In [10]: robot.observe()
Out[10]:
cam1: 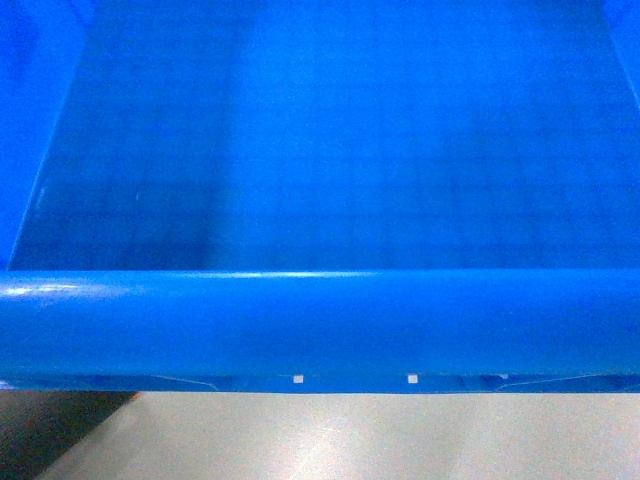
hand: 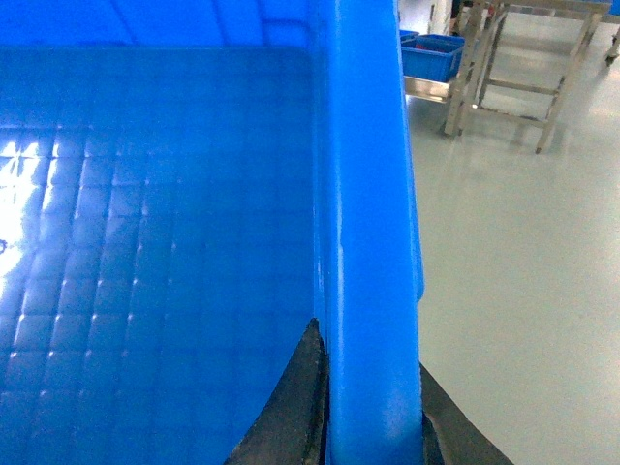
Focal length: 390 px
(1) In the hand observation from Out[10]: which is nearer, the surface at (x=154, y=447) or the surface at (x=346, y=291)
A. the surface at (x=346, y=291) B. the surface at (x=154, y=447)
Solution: A. the surface at (x=346, y=291)
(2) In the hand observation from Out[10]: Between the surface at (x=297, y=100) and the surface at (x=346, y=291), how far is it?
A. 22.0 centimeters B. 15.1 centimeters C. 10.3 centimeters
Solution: A. 22.0 centimeters
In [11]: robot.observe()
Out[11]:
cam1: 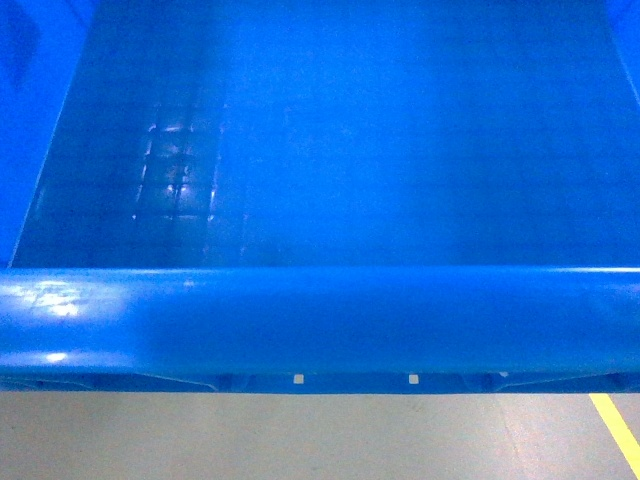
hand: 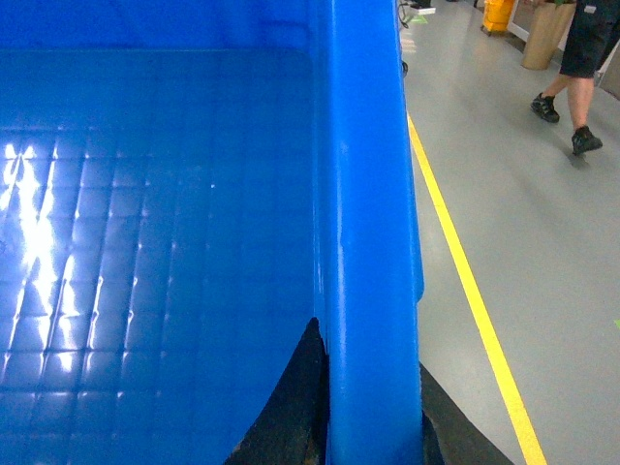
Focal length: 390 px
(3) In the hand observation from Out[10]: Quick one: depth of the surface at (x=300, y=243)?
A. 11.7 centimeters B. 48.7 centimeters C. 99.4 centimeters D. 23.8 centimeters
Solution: D. 23.8 centimeters
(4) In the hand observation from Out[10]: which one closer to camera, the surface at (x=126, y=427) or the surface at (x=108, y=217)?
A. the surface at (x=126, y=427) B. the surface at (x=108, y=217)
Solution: A. the surface at (x=126, y=427)
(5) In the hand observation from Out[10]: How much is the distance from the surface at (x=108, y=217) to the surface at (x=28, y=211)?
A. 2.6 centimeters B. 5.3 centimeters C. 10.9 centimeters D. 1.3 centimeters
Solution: B. 5.3 centimeters
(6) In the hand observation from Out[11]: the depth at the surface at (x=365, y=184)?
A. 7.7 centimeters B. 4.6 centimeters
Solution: A. 7.7 centimeters
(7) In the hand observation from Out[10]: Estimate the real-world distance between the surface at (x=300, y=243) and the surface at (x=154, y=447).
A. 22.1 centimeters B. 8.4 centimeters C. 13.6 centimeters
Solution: C. 13.6 centimeters
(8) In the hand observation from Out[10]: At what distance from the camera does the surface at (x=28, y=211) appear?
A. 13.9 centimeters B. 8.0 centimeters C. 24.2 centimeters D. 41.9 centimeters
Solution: C. 24.2 centimeters
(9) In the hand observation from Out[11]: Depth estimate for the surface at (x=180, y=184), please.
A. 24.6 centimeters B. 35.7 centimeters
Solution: A. 24.6 centimeters
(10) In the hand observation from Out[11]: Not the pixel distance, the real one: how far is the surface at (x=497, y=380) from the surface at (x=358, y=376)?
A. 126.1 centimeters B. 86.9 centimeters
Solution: A. 126.1 centimeters
